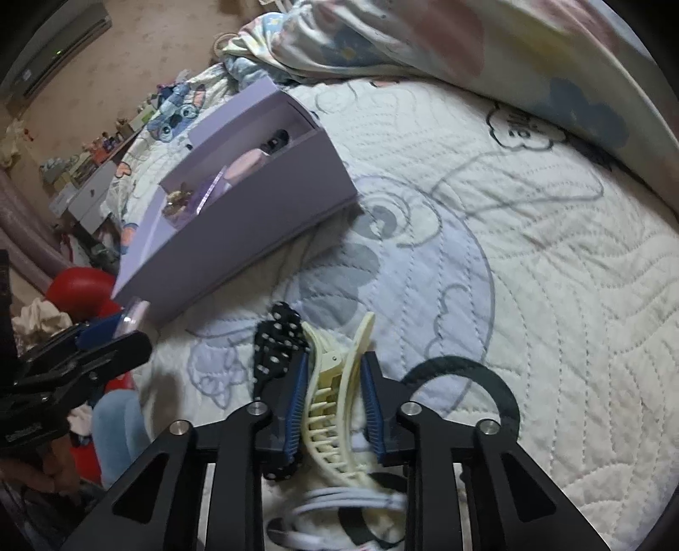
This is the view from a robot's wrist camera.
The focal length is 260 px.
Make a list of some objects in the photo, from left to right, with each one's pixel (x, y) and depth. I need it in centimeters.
- gold hair clip: [176, 201]; 29.6 cm
- lavender box: [302, 183]; 15.3 cm

